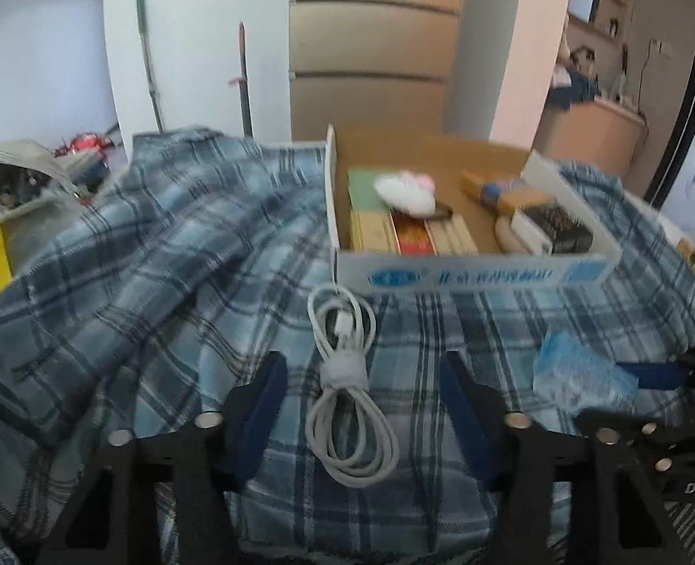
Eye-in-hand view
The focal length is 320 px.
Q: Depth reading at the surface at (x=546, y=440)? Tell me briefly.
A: Around 63 millimeters.
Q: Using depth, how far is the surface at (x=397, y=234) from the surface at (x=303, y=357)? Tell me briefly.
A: Estimated: 101 millimeters.
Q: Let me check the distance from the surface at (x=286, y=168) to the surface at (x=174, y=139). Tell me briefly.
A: Approximately 132 millimeters.
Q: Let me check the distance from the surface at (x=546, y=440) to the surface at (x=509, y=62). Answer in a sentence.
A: It comes to 1290 millimeters.
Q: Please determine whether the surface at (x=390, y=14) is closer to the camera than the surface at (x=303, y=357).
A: no
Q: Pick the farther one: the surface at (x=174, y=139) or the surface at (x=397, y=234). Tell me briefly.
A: Looks like the surface at (x=174, y=139).
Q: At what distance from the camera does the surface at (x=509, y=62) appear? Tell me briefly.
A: Approximately 867 millimeters.
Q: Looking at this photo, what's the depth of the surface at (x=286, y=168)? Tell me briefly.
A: About 318 millimeters from the camera.
